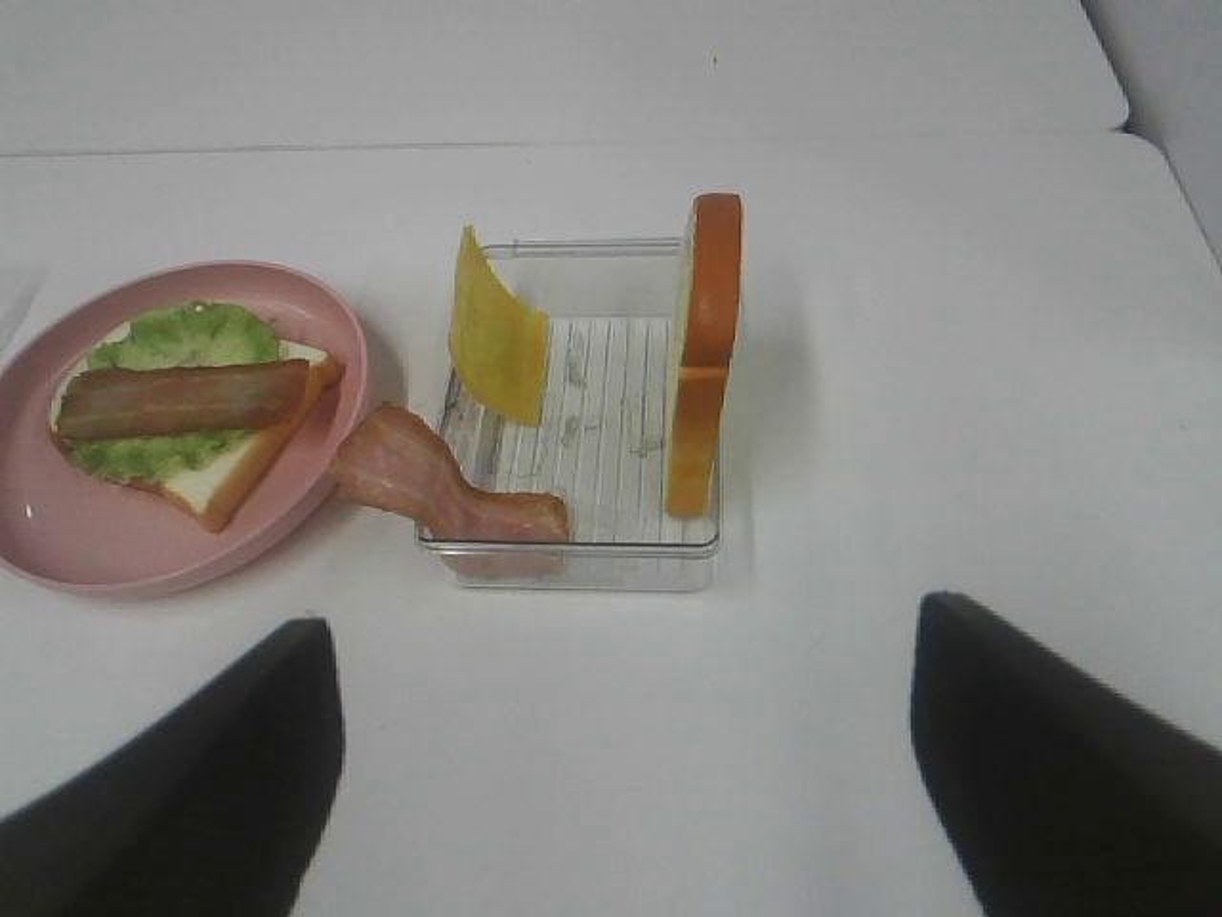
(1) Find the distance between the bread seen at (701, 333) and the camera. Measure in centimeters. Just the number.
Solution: 36.9
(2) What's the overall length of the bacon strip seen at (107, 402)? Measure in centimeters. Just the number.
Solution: 12.5
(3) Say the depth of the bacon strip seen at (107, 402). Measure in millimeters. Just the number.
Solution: 491
